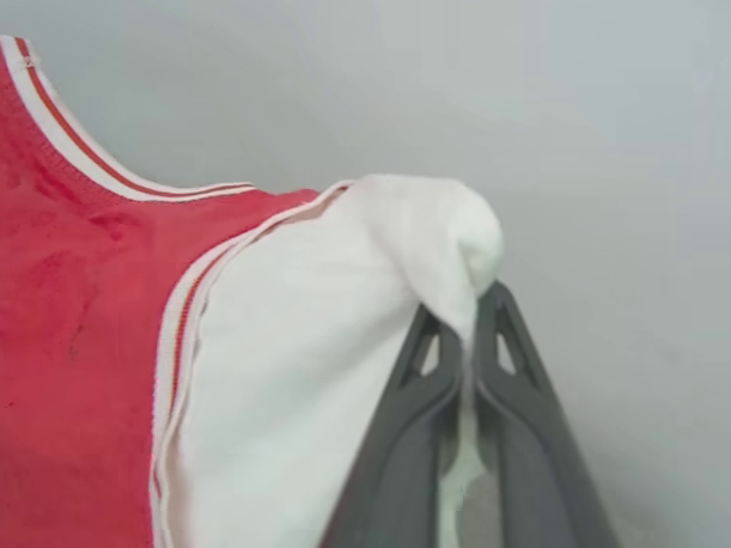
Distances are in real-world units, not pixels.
How far from the point at (455, 104) is the point at (95, 73)? -> The point at (95, 73) and the point at (455, 104) are 38 cm apart.
How far is the point at (134, 68) from me, looking through this camera? -> From the viewpoint of this photo, the point at (134, 68) is 58 cm away.
Is the camera more than 37 cm away from the point at (95, 73)? (Y/N) -> Y.
Find the depth of the point at (98, 85). -> The distance between the lens and the point at (98, 85) is 62 cm.
How far is the point at (98, 85) away from the point at (134, 68)? -> The straight-line distance between the point at (98, 85) and the point at (134, 68) is 6 cm.
